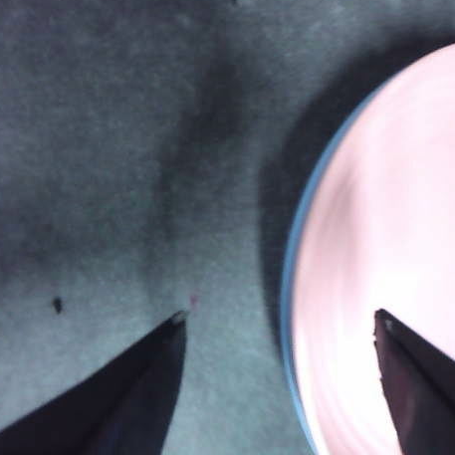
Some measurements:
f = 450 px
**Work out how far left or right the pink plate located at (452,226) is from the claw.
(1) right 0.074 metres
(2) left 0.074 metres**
(1) right 0.074 metres

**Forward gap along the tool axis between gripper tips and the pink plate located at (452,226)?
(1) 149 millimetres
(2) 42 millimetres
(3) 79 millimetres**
(3) 79 millimetres

